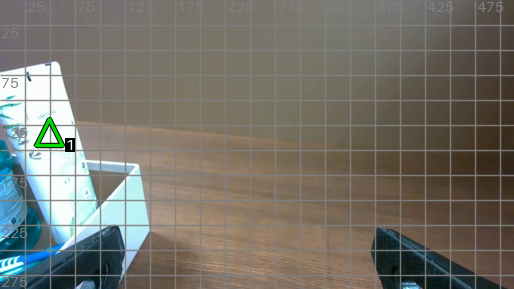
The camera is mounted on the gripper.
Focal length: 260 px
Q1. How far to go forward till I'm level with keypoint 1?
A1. ~14.4 centimeters.

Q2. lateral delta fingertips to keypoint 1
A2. Left by 18.7 centimeters.

